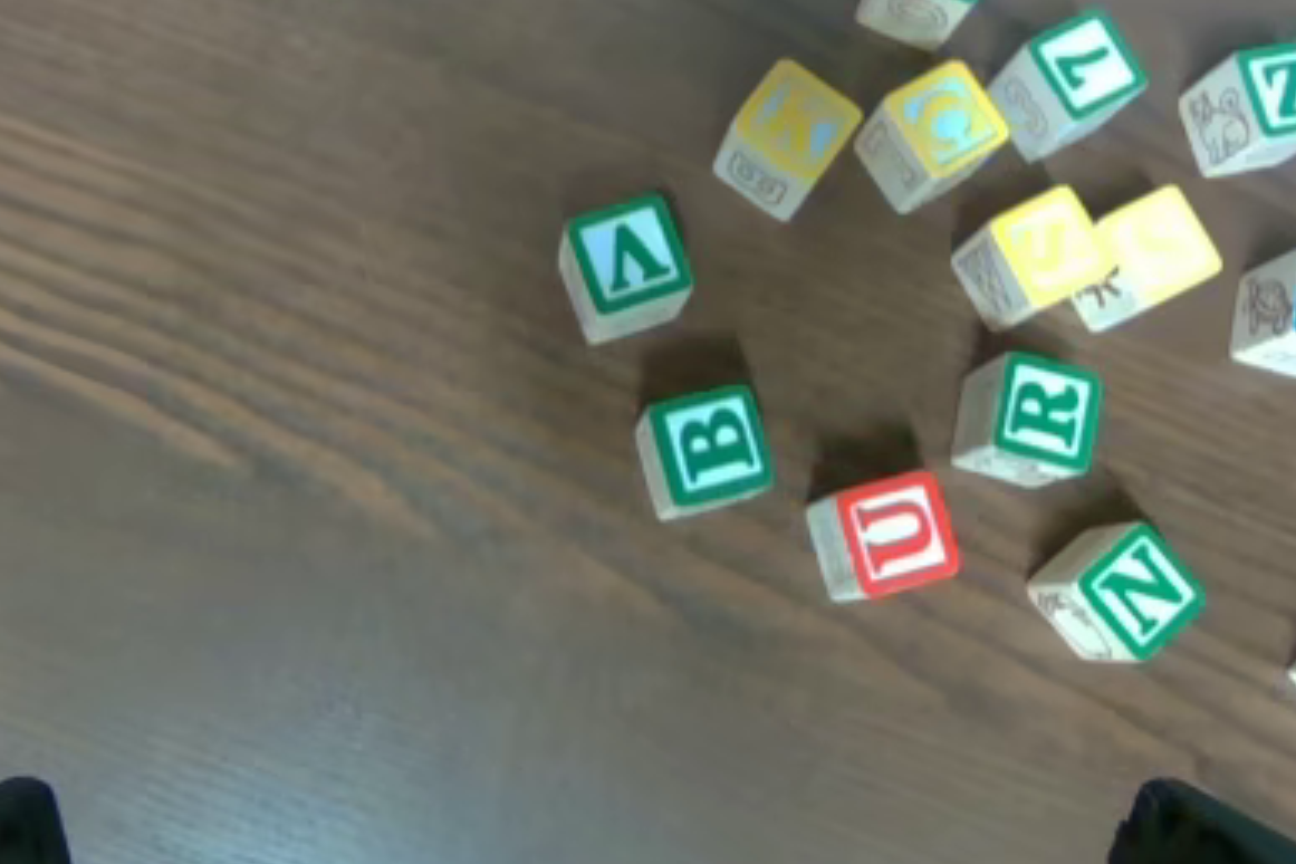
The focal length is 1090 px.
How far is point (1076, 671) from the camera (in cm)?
33.1
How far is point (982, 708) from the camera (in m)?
0.327
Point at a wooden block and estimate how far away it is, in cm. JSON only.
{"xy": [795, 122], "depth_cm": 32.0}
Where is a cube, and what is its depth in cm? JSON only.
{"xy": [1116, 591], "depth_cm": 30.5}
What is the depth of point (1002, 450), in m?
0.310
